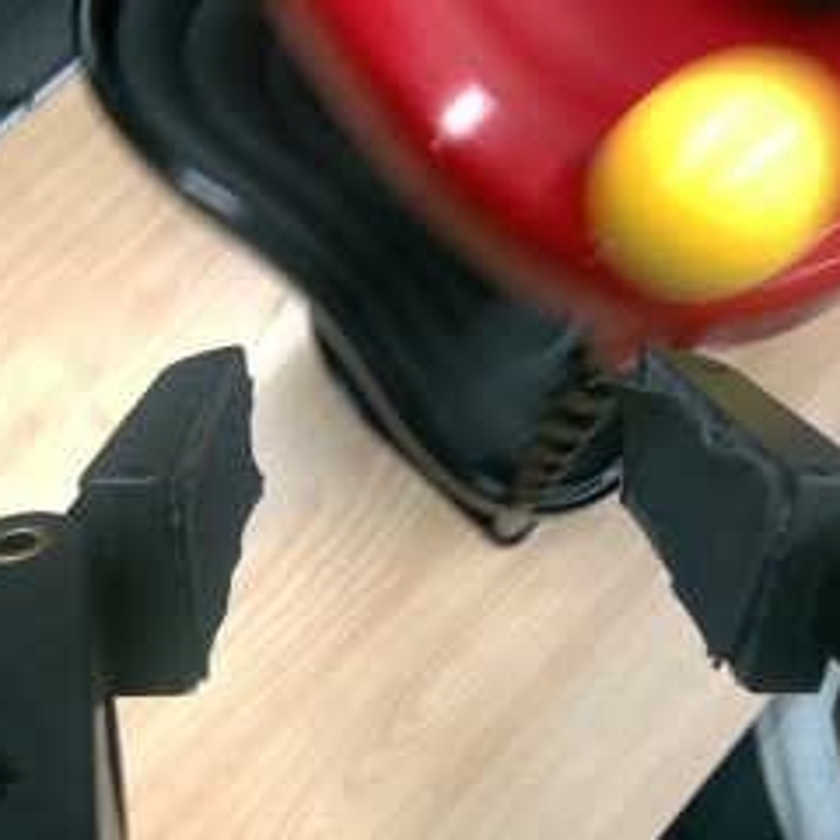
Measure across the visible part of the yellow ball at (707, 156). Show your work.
Physical span ~ 2.8 cm
Opposite edges: (646, 95), (802, 251)
Apparent span = sqrt((802 - 646)**2 + (251 - 95)**2) = 221 px
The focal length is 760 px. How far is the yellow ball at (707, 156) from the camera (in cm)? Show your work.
Distance from the camera = focal length * physical span / apparent span = 760 * 2.8 / 221 = 9.6 cm
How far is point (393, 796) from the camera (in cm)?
39.9
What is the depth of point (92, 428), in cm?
46.4
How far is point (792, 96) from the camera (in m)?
0.09
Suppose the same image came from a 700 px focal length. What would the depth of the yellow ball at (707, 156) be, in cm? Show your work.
Distance from the camera = focal length * physical span / apparent span = 700 * 2.8 / 221 = 8.9 cm
